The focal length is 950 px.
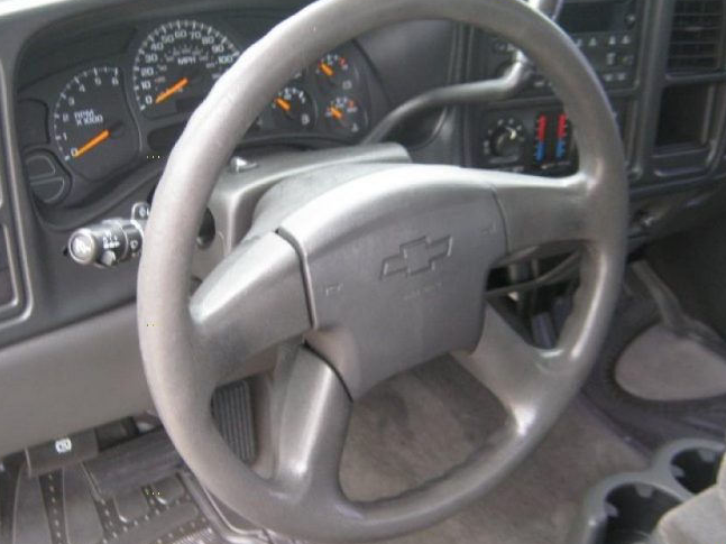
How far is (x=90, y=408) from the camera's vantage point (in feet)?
4.13

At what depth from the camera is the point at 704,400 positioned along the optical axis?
2057 millimetres

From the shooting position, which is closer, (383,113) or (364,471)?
(383,113)

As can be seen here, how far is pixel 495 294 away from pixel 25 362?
813 millimetres

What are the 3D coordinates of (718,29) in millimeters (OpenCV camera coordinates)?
(622, -424, 1660)

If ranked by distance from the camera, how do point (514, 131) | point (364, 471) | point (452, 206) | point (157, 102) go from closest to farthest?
1. point (452, 206)
2. point (157, 102)
3. point (514, 131)
4. point (364, 471)

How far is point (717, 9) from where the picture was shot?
164 cm

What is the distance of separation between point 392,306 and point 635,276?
1.40 metres

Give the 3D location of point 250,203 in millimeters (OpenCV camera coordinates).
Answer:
(-126, -77, 1069)

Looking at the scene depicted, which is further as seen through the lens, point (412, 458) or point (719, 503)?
point (412, 458)

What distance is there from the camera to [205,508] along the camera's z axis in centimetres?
165

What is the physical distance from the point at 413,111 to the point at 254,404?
594mm

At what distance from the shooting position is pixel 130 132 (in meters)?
1.17

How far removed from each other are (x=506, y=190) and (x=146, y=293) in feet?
1.40

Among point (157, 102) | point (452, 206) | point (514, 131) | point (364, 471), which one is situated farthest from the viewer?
point (364, 471)

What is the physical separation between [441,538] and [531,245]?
0.82 meters

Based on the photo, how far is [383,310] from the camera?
96cm

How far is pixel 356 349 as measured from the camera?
961 millimetres

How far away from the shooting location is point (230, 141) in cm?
81

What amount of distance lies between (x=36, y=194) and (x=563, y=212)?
62cm

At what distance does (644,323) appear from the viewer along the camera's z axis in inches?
86.5

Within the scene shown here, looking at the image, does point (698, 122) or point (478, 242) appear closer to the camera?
point (478, 242)

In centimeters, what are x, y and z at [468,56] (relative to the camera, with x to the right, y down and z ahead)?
(15, -31, 139)
